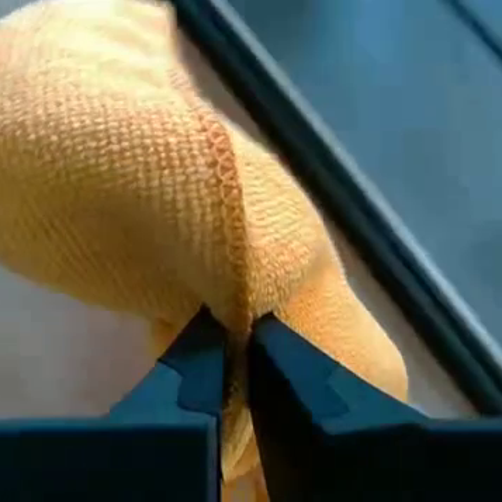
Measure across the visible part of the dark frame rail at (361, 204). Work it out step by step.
True size ≈ 3.5 cm
Edges: (336, 224), (378, 192)
Size in pixels = √((378 - 336)² + (224 - 192)²) = 53 px
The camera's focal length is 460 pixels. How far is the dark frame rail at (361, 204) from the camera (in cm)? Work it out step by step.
Distance = focal length · true size / size in pixels = 460 · 3.5 / 53 = 30.4 cm
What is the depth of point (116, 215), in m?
0.099
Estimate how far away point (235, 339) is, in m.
0.091
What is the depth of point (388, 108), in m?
1.247
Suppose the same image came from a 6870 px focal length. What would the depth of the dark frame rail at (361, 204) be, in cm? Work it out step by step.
Distance = focal length · true size / size in pixels = 6870 · 3.5 / 53 = 453.7 cm
